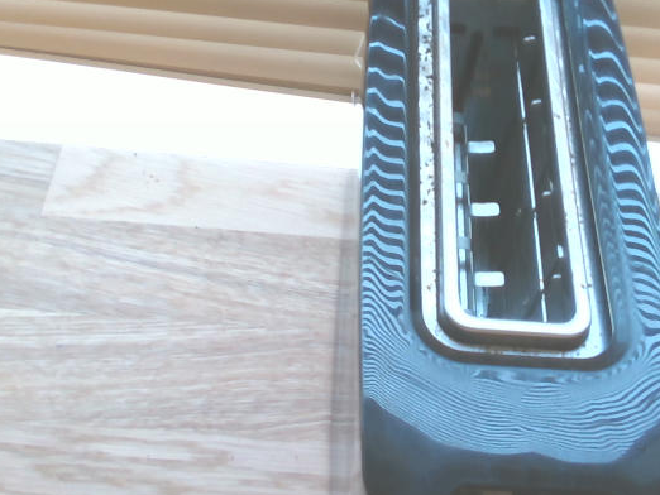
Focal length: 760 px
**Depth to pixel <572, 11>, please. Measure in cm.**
25.1 centimetres

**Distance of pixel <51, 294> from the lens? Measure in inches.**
14.0 inches

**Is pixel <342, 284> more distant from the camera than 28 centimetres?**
yep

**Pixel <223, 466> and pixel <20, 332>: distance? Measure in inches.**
4.3 inches

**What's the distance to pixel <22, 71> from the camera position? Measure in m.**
0.419 metres

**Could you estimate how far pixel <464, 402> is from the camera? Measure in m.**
0.183 metres

